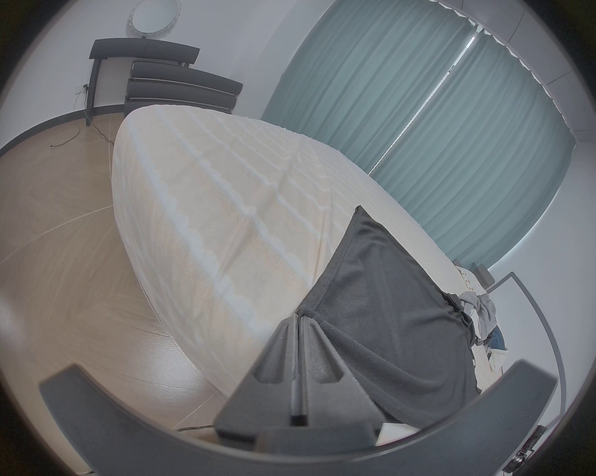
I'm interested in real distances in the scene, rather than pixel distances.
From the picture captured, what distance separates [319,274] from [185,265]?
14.0 centimetres

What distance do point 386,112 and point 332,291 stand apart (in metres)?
1.82

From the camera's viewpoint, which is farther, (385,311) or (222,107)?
(222,107)

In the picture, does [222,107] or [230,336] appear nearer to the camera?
[230,336]

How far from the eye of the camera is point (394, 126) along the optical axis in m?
1.20

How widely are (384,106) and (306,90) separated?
36.83 inches

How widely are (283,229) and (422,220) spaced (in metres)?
1.70

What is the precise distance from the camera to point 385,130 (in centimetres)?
125.7

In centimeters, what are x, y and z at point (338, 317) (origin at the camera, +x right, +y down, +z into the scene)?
(4.0, 7.8, 14.7)

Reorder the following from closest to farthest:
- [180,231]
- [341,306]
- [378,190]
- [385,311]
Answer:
[180,231] < [341,306] < [385,311] < [378,190]

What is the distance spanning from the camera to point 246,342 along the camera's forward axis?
0.370 ft

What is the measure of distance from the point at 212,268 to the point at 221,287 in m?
0.02

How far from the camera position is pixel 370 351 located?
0.412ft

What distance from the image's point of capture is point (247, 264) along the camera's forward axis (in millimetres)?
148

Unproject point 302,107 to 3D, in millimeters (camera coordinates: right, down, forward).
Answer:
(54, -1561, 1604)

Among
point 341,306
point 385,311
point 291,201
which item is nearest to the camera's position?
point 341,306

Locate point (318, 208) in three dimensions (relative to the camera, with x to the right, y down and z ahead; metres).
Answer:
(0.038, -0.054, 0.292)

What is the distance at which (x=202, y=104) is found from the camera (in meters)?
1.21

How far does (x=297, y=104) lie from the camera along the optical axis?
161.2 cm

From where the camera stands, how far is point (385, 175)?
55.46 inches

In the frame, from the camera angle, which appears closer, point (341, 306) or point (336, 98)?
point (341, 306)

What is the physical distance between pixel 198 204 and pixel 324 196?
256 millimetres

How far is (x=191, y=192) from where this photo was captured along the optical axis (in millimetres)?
164
